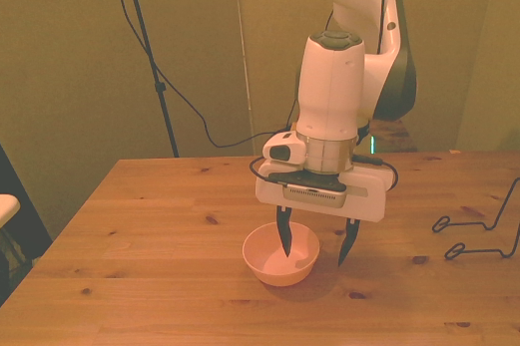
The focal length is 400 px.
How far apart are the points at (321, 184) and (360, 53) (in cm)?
19.2
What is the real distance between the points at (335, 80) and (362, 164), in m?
0.134
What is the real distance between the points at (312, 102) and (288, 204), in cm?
17.6
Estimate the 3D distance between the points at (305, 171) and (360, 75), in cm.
15.3
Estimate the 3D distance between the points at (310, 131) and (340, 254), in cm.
21.4
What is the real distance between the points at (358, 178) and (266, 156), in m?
0.136
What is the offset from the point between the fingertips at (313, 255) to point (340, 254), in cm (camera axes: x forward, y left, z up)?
-2.8, -4.1, 0.7
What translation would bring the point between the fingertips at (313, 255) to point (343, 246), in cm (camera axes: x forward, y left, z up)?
-3.5, -4.5, 2.0
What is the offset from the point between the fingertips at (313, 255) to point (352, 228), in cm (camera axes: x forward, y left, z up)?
-5.1, -5.7, 5.0
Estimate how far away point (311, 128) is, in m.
0.530
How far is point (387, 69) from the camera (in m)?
0.572
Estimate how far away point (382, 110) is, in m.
0.587
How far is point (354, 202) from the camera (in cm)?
58.0
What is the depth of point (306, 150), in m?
0.543
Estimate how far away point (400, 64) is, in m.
0.574
